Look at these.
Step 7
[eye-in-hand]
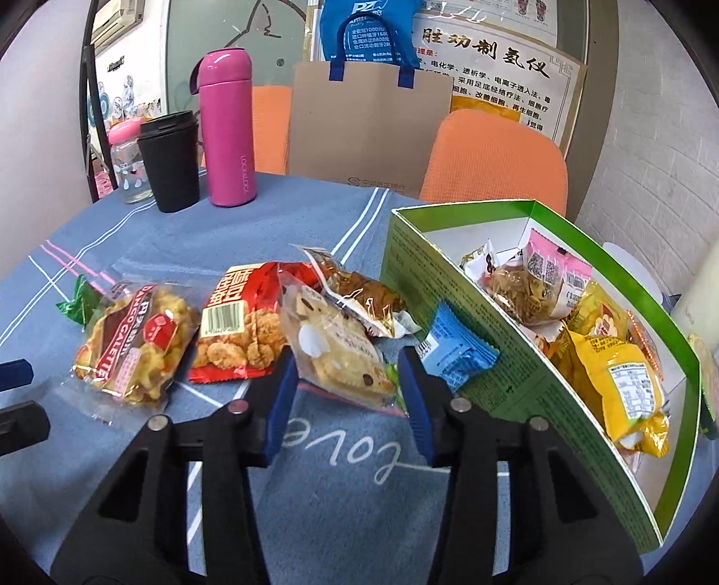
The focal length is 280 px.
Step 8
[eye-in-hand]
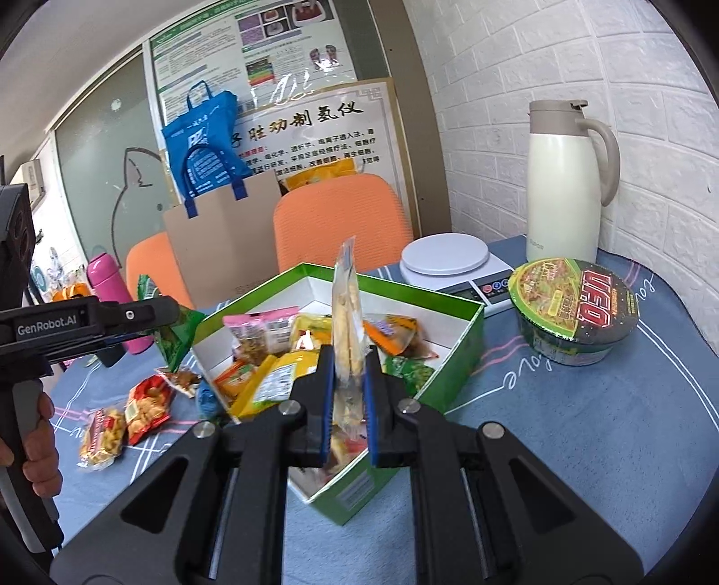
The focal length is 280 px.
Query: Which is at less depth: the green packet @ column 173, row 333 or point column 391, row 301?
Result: The green packet @ column 173, row 333.
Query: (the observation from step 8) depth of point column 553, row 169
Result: About 10.7 inches.
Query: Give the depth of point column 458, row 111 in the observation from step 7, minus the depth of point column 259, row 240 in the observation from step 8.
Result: -12.8 inches.
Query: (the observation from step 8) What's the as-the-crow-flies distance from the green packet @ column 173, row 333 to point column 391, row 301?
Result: About 8.8 inches.
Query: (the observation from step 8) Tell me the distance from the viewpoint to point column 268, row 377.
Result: About 8.0 inches.
